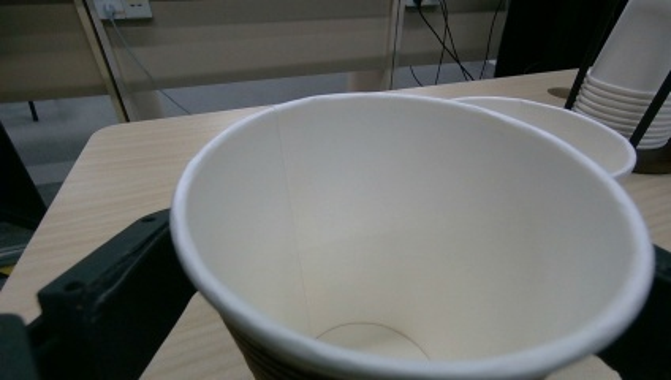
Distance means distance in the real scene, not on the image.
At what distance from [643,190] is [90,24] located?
4.986 feet

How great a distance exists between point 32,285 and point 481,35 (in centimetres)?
185.2

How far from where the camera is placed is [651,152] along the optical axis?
27.7 cm

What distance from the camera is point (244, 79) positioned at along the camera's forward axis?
1455 millimetres

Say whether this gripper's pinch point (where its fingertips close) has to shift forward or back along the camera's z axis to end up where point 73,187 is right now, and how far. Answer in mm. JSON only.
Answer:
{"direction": "forward", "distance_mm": 141}

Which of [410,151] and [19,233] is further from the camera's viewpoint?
[19,233]

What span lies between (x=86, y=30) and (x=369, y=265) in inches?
58.36

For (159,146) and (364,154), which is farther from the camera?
(159,146)

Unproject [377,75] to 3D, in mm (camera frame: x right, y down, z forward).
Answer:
(207, -568, 1691)

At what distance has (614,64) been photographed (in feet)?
0.885

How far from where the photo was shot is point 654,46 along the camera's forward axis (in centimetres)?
24.8

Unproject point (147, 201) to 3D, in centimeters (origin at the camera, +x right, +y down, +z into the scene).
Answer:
(-13.2, 0.8, 24.1)

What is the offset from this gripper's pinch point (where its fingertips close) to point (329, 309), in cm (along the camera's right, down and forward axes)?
(-1.2, 4.1, 2.5)

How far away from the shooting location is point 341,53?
59.75 inches

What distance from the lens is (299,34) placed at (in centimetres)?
141.9

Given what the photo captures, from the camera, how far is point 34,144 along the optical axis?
1651mm

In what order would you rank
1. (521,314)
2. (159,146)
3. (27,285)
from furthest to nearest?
(159,146) > (27,285) > (521,314)

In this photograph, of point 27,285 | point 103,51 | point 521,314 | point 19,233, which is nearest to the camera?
point 521,314

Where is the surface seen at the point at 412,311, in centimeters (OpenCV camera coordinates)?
(2.9, 4.5, 12.7)

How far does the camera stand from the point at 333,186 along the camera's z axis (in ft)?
0.325

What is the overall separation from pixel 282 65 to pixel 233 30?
0.782ft

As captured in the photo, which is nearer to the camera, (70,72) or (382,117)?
(382,117)

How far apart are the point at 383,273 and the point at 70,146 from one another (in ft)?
6.575

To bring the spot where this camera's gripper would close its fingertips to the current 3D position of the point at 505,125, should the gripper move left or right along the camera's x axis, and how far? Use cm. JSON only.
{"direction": "right", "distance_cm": 2.8}

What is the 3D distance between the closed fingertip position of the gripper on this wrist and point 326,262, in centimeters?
2.2

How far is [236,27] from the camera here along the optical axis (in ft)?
4.363

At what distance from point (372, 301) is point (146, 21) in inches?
56.65
